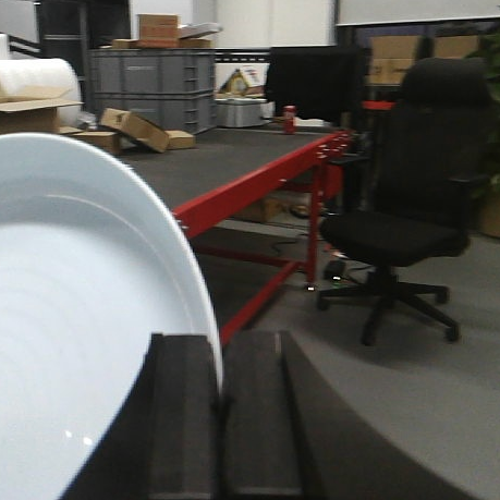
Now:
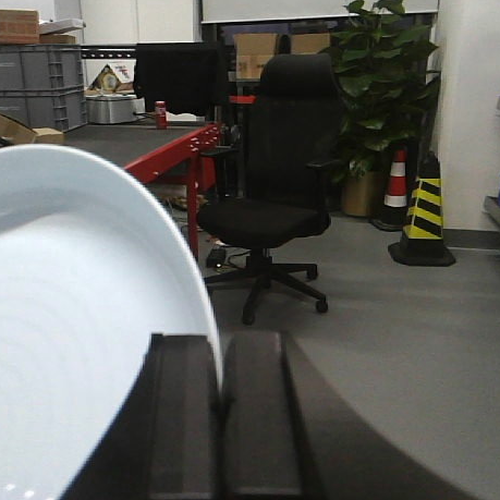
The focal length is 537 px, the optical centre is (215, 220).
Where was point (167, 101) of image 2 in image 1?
[297, 106]
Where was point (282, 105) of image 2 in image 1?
[421, 113]
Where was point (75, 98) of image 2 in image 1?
[206, 101]
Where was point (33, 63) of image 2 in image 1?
[170, 67]
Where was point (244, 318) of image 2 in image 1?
[363, 338]
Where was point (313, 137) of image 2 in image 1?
[454, 149]
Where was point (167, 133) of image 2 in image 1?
[294, 138]
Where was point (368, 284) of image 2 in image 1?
out of view
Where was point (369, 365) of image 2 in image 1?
out of view
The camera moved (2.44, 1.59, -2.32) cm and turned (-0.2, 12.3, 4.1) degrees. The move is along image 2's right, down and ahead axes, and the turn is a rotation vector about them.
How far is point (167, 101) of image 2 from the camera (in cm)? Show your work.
In image 1: (297, 106)
Lens distortion: small
Without the rotation = (297, 106) rotated by (0.2, -12.3, -4.1) degrees = (173, 104)
Shift in x = 173 - 167 = 6 px, too small to triangulate
Estimated depth ≈ 280.9 cm
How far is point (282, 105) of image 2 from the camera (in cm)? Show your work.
In image 1: (421, 113)
Lens distortion: small
Without the rotation = (421, 113) rotated by (0.2, -12.3, -4.1) degrees = (290, 107)
Shift in x = 290 - 282 = 8 px, too small to triangulate
Estimated depth ≈ 252.0 cm
